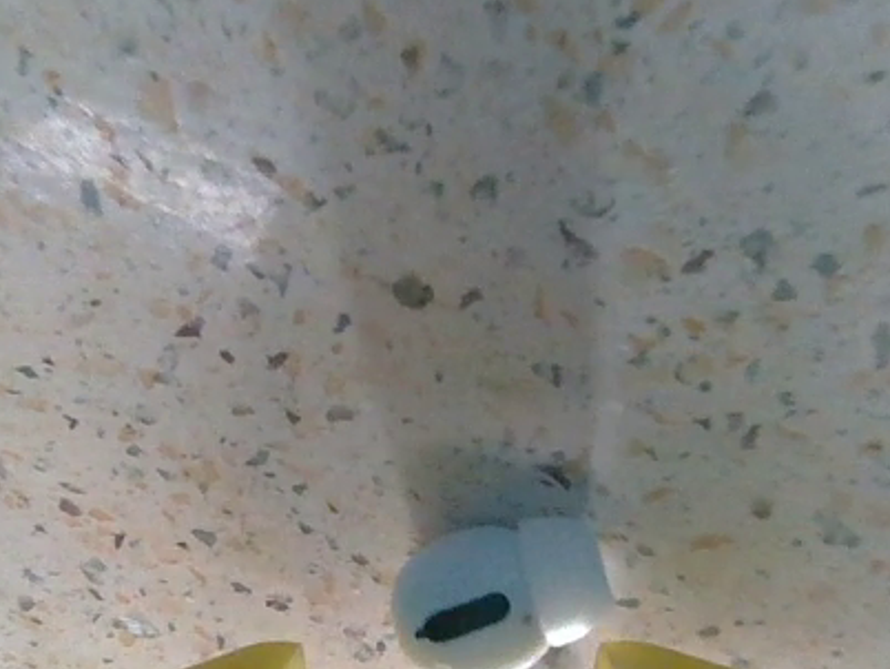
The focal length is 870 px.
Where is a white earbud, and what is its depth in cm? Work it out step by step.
Location: (490, 597)
Edge pixels: (403, 570), (588, 632)
Size in the image = √((588 - 403)² + (632 - 570)²) = 195 px
Real size ≈ 2.0 cm
Depth = focal length × real size / size in the image = 870 × 2.0 / 195 = 8.9 cm
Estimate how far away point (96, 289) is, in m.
0.085
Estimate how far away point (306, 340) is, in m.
0.084
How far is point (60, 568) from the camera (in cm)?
10.7
